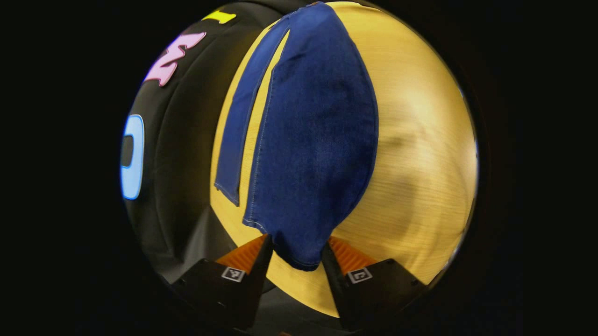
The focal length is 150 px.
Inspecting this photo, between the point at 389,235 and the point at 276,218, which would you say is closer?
the point at 389,235

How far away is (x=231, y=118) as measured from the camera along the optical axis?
1.186ft

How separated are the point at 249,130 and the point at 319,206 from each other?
22.6 cm

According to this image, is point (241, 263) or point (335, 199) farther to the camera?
point (335, 199)

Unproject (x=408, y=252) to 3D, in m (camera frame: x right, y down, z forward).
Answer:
(0.097, 0.083, 0.085)

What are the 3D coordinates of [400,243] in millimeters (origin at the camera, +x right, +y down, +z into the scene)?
(89, 72, 92)

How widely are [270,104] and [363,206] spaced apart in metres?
0.21

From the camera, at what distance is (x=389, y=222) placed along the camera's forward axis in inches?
4.03

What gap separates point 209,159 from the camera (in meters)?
0.49

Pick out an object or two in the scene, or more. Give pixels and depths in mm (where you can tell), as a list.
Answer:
- jeans [317,140]: 150 mm
- cuff [299,256]
- yellow wooden table [421,163]: 85 mm

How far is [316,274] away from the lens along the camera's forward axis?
0.497 ft

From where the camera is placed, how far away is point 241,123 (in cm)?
30.5

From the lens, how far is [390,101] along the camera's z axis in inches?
3.90

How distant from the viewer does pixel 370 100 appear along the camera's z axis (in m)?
0.11

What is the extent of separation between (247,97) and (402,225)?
0.39 meters

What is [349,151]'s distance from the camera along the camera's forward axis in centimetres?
12.5

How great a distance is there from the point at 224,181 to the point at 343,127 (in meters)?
0.37

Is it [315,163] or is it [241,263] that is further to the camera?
[315,163]
